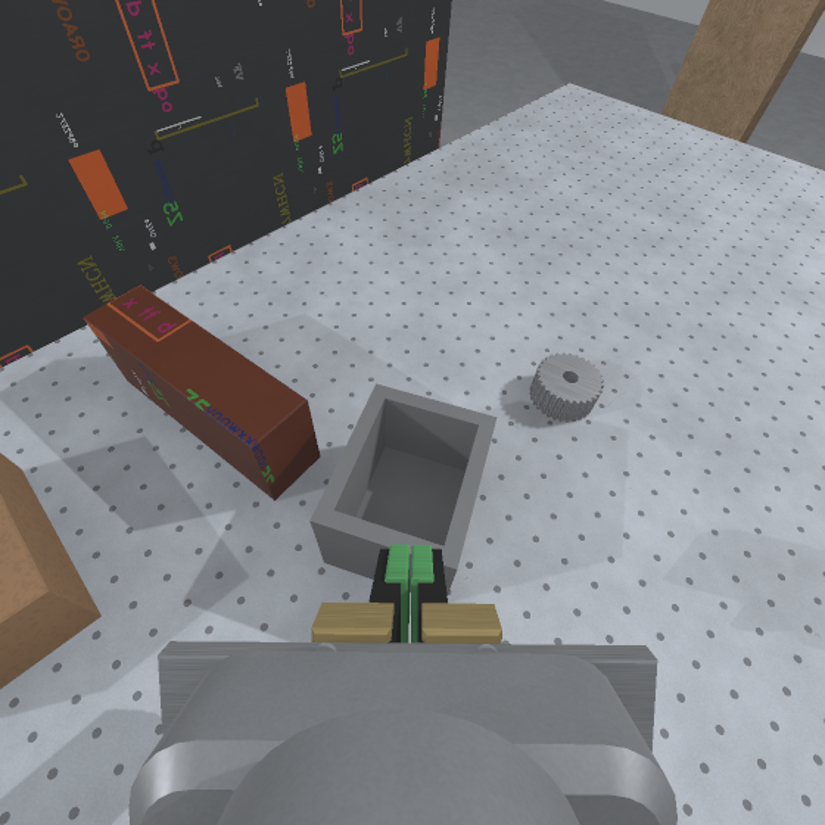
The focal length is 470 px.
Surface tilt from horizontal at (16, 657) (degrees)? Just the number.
90
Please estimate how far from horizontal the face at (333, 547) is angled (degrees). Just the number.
90
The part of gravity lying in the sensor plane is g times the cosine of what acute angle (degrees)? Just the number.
54
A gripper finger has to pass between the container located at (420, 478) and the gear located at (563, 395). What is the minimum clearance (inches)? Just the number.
2.5
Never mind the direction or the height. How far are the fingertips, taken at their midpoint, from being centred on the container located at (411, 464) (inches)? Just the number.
2.5
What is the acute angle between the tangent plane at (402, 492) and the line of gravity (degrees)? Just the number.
90
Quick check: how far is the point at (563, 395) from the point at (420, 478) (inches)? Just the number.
4.2
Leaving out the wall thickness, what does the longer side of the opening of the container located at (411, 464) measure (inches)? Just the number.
2.6
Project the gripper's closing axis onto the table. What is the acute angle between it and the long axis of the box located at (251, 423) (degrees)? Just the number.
36
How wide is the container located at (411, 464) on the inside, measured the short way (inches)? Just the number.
2.0
